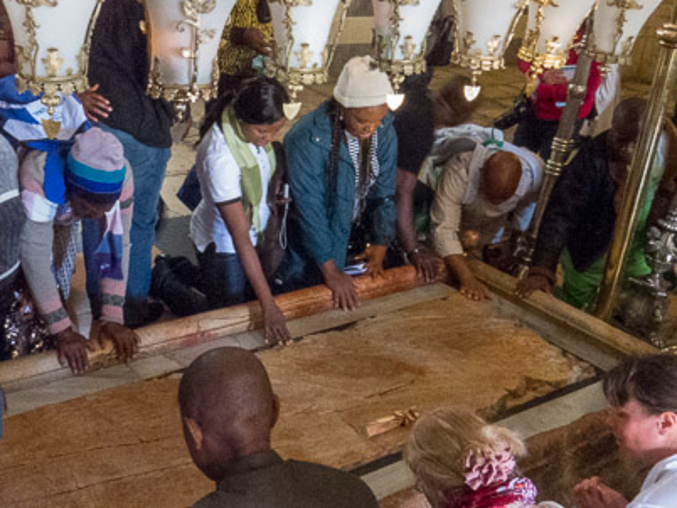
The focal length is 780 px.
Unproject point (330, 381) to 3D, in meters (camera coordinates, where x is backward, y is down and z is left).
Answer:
(-2.69, 0.44, 0.03)

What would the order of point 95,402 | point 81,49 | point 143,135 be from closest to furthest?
point 81,49 < point 95,402 < point 143,135

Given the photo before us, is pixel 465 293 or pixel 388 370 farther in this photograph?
pixel 465 293

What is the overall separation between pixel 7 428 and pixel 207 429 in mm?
939

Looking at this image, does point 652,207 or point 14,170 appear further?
point 652,207

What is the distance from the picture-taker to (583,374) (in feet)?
9.61

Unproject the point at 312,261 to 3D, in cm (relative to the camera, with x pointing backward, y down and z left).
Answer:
(-354, 4, 12)

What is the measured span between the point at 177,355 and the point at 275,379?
14.4 inches

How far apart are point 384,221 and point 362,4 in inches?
255

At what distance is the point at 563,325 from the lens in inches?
126

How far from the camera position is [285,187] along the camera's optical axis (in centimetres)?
344

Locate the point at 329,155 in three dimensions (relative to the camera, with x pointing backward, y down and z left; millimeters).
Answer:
(-3343, -417, 45)

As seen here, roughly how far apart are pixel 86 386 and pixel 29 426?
0.29 m

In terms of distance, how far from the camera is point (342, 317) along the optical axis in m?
3.12

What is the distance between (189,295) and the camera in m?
3.58

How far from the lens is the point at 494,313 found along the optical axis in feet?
10.9

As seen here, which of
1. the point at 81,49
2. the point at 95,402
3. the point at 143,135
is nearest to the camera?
the point at 81,49

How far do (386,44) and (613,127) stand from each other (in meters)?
2.02

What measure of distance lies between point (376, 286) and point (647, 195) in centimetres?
116

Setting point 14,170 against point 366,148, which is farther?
point 366,148

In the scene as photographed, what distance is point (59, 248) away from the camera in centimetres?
295

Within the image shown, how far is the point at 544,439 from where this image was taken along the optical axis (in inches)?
98.5

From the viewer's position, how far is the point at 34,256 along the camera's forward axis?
8.96ft
